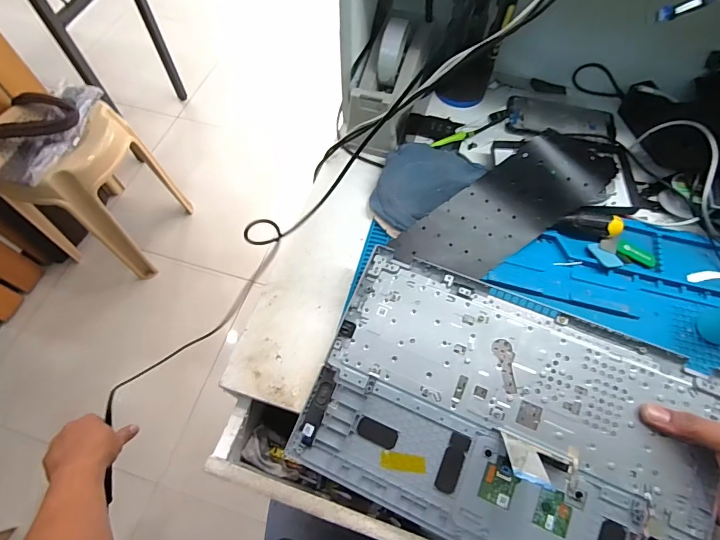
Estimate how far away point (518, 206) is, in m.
0.449
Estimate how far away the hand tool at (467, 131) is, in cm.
57.3
